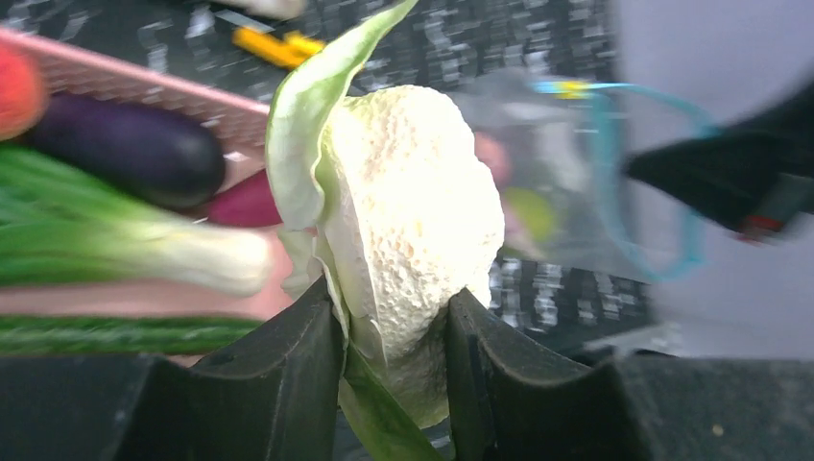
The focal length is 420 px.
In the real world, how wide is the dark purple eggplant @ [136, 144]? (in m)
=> 0.061 m
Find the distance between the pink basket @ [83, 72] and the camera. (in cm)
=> 27.2 cm
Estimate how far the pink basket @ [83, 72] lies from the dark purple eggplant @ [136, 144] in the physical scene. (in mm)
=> 55 mm
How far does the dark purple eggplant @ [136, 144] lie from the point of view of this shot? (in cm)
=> 28.4 cm
